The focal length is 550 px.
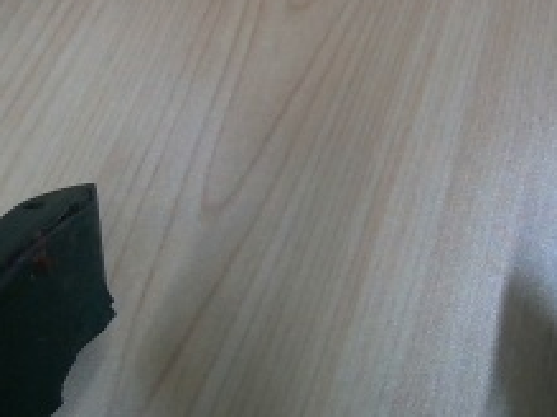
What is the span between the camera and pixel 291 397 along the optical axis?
10.3 centimetres

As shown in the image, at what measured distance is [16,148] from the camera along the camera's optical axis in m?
0.131

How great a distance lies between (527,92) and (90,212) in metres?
0.098

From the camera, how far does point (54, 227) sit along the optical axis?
0.079m

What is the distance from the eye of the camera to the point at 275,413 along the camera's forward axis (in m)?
0.103

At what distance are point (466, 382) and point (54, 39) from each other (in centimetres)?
12.8

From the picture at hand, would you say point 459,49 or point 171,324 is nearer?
point 171,324

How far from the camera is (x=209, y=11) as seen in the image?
0.143m

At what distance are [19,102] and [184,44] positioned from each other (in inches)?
1.70

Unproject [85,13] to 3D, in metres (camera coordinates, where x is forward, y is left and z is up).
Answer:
(0.147, 0.051, 0.052)

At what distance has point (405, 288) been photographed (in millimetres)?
110

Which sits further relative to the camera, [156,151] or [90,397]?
[156,151]

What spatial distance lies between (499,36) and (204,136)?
0.075m

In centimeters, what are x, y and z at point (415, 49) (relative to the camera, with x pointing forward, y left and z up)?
(13.2, -3.3, 3.9)

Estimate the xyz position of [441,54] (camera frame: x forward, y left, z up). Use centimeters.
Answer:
(13.1, -3.9, 3.7)

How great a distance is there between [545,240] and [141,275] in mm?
83

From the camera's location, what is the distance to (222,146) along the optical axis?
12.6 cm

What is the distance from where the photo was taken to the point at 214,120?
12.9cm

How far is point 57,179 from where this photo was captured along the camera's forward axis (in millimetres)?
127

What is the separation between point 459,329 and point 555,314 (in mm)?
19
